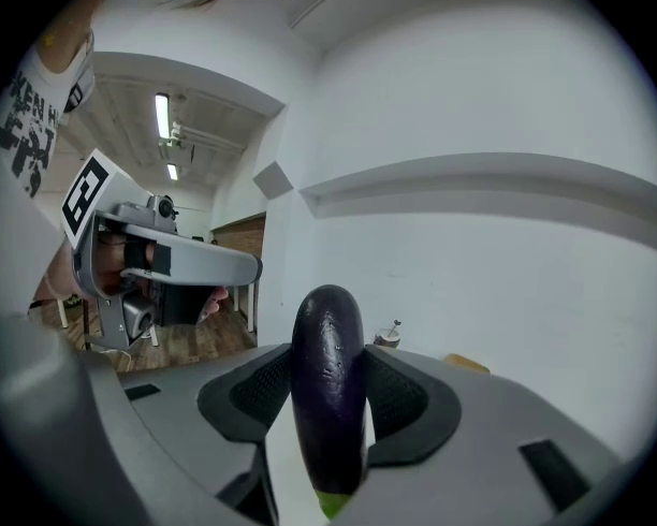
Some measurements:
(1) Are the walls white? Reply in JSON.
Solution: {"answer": "yes"}
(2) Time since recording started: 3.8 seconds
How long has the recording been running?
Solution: The recording has been running for 3.8 seconds.
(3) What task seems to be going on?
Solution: Picking up an eggplant
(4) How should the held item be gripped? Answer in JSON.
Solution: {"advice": "Grip it gently but firmly around the middle to avoid bruising the skin."}
(5) Give the depth of the eggplant at x=329, y=390 relative to the camera. Report lengths in cm. Return JSON.
Solution: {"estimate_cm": 7.5}
(6) is the spot at pixel x=281, y=174 further away than 50 cm from cam
Return JSON.
Solution: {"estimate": true}
